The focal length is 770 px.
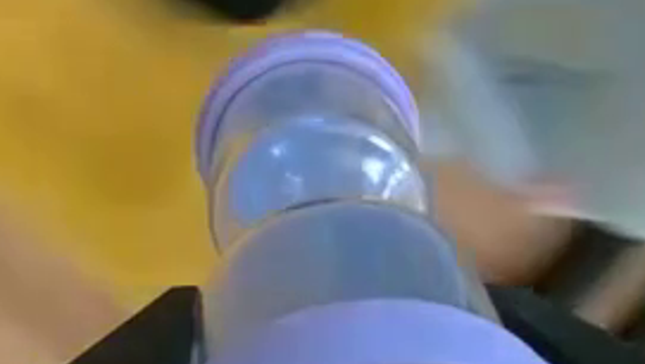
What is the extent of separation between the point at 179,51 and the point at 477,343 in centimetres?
23.5

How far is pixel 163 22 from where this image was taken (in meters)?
0.280

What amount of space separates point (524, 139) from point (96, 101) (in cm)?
15.2

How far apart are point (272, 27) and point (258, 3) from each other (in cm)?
1.0

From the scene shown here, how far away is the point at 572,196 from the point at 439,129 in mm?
49

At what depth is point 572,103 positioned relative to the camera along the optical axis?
230 millimetres

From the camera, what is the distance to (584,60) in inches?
8.64

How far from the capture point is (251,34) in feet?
0.953

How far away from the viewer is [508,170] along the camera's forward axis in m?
0.263

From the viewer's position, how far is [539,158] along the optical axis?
25.1cm

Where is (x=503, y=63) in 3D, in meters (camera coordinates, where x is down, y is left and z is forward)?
(-0.036, -0.055, 0.240)

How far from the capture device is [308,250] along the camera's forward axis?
8.6 centimetres

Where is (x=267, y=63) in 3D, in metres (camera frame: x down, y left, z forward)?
(-0.023, 0.011, 0.152)

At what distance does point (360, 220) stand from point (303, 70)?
0.064 m

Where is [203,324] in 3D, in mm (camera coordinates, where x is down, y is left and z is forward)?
(17, 14, 90)

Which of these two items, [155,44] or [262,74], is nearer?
[262,74]

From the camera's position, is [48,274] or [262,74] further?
[48,274]

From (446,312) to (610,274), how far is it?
1.042ft

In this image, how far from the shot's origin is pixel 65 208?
0.951ft

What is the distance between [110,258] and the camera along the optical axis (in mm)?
301
